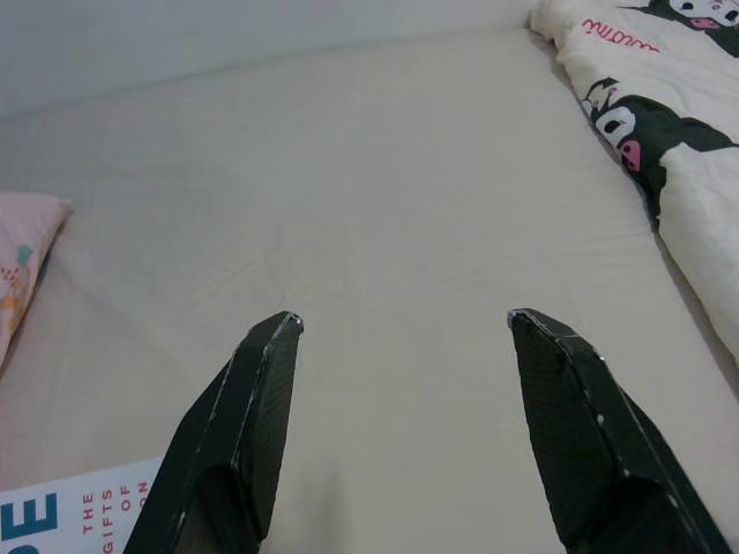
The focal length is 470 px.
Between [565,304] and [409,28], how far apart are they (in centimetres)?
63.1

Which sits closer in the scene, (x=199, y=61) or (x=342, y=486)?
(x=342, y=486)

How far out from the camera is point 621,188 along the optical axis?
55.3 centimetres

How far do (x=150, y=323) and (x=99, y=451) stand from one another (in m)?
0.13

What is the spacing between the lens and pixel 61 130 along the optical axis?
784mm

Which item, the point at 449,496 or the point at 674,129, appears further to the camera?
the point at 674,129

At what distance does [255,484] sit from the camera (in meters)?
0.07

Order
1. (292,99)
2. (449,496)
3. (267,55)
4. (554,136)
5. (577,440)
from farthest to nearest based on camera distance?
(267,55) → (292,99) → (554,136) → (449,496) → (577,440)

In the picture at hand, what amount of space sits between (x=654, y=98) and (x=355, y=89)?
422mm

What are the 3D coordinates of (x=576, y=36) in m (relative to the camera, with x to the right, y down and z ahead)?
(0.305, -0.367, 0.727)

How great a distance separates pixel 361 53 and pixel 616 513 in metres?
0.88

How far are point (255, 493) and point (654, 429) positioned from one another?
0.201 feet

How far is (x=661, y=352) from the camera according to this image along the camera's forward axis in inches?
16.35

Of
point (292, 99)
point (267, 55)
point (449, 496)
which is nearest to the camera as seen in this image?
point (449, 496)

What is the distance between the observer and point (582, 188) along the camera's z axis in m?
0.56

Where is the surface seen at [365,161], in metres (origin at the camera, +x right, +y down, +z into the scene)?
(-0.015, -0.154, 0.638)

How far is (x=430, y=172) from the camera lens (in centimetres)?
60.9

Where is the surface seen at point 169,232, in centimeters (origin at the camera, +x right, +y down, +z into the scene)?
(-25.8, -5.4, 59.0)

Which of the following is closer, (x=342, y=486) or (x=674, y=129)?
(x=342, y=486)

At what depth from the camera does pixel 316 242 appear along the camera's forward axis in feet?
1.79

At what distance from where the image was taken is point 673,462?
67 mm

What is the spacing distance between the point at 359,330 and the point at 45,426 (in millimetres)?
306

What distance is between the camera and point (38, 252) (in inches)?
22.31
